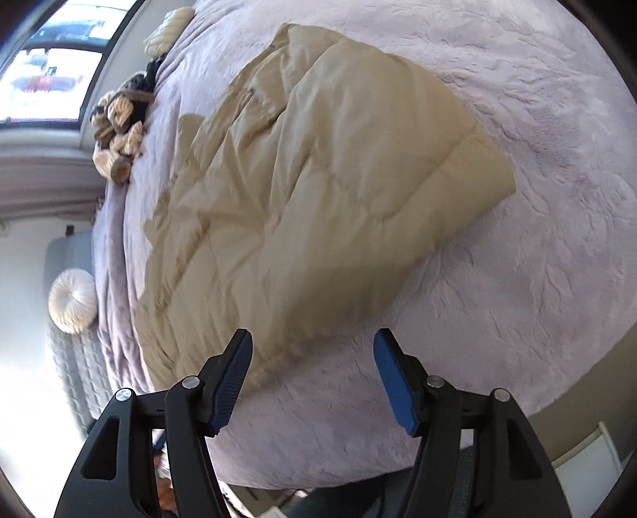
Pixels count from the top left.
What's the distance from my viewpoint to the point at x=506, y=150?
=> 10.6 cm
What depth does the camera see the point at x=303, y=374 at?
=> 21.7 cm
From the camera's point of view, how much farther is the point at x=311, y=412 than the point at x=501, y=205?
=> 8.9 cm
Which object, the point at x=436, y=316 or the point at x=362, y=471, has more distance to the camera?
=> The point at x=362, y=471
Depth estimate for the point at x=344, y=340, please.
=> 18.9 cm
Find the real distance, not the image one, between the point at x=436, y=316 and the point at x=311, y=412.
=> 14.8 cm
